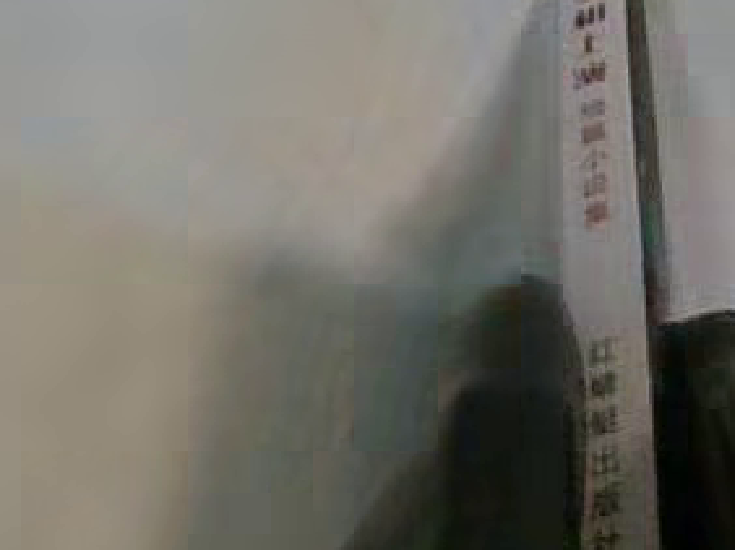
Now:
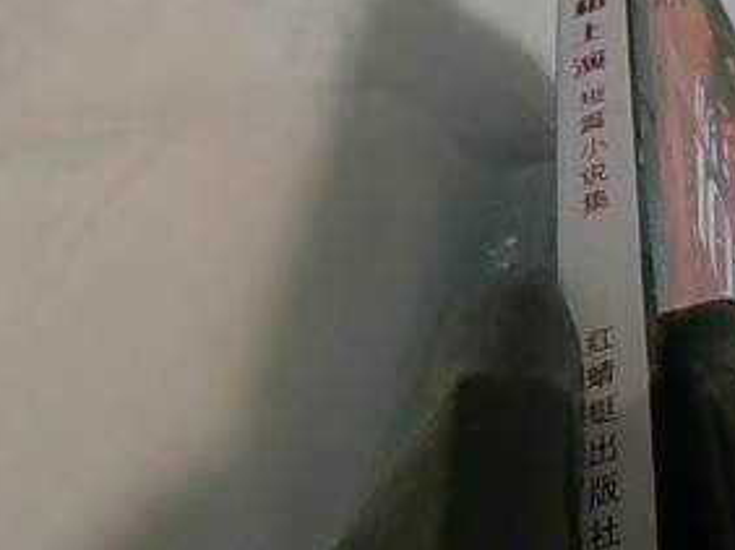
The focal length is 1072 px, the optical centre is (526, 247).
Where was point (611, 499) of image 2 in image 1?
on the gripper
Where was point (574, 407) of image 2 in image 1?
on the gripper
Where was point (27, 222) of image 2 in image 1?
out of view
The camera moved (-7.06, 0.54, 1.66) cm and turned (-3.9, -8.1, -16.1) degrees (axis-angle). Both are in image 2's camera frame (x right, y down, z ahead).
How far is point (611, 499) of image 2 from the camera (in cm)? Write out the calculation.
Match in image 1: it moves with the camera, so can't triangulate
Depth by eye ≈ 7.5 cm
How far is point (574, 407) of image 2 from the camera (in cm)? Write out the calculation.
Match in image 1: it moves with the camera, so can't triangulate
Depth by eye ≈ 7.4 cm
